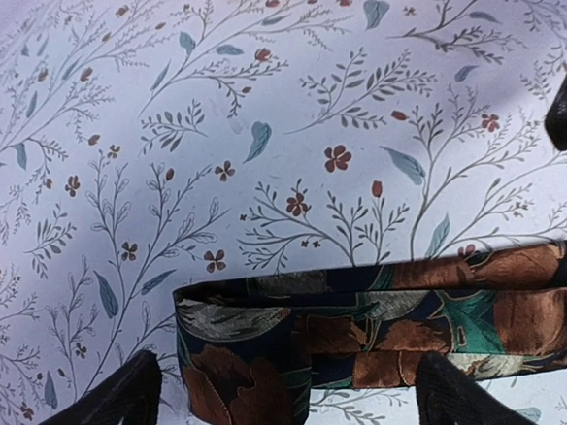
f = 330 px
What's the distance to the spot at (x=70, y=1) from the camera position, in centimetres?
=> 27.9 centimetres.
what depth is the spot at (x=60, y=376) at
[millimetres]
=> 194 millimetres.
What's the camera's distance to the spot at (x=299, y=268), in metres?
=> 0.182 metres.
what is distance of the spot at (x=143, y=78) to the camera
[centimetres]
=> 22.8 centimetres.
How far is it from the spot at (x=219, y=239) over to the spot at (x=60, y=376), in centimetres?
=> 17.5 centimetres.
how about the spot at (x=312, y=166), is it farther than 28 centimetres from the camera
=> Nope.
